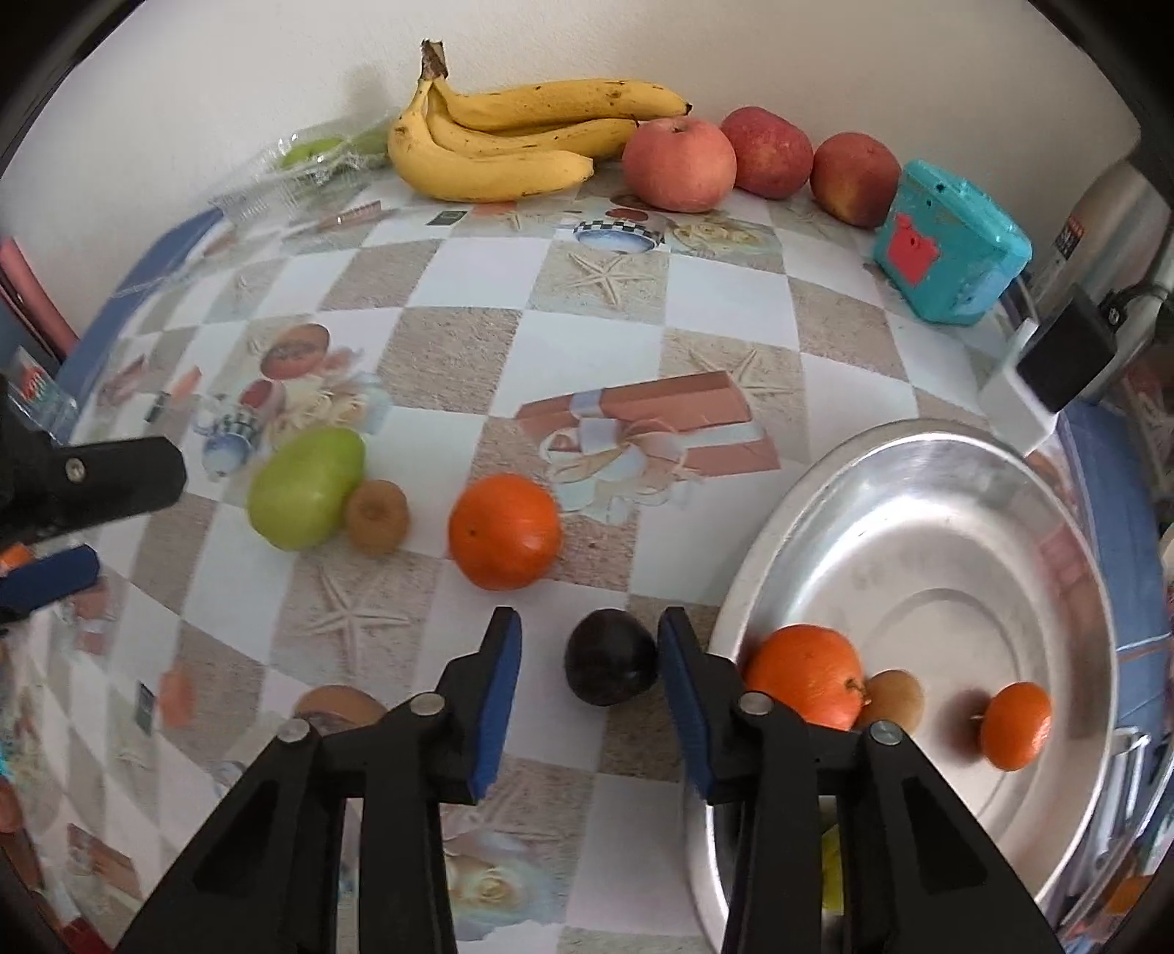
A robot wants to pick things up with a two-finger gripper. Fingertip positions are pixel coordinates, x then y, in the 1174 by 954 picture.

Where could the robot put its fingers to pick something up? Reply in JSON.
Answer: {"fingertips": [[437, 589], [584, 499]]}

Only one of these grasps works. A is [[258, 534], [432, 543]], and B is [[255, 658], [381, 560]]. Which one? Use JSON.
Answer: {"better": "A", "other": "finger_hits_object"}

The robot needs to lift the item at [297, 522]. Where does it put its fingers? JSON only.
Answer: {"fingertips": [[328, 583], [357, 425]]}

